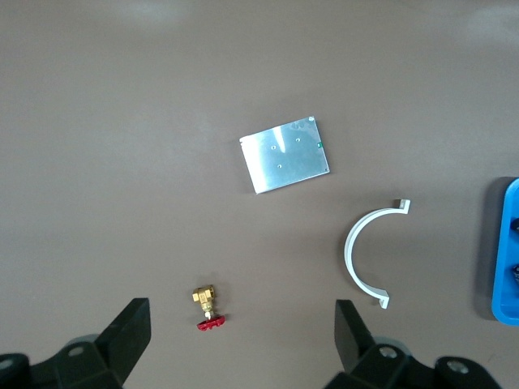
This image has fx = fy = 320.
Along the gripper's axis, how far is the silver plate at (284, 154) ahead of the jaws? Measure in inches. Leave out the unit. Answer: 14.8
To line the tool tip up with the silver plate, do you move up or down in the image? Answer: up
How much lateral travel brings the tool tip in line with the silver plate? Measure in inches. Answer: right 1.8
